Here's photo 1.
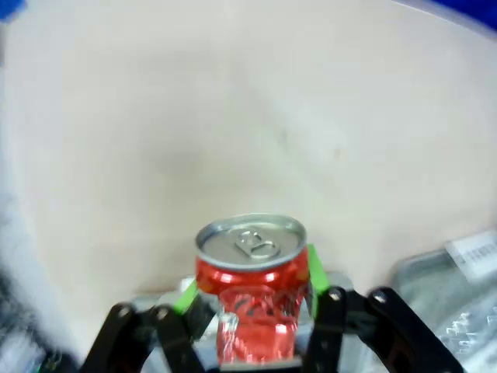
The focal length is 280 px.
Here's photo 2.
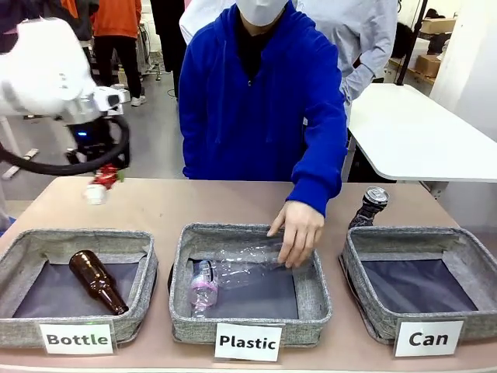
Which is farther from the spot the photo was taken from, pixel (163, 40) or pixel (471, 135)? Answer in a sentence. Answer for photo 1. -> As for pixel (163, 40) and pixel (471, 135), the farther away is pixel (471, 135).
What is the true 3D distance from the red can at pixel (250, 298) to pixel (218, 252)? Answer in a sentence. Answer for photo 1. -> The red can at pixel (250, 298) and pixel (218, 252) are 27 millimetres apart.
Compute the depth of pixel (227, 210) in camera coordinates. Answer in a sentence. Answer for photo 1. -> Pixel (227, 210) sits 284 millimetres from the camera.
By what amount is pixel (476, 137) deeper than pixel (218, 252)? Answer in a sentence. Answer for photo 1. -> How much farther pixel (476, 137) is than pixel (218, 252) from the camera: 162 millimetres.
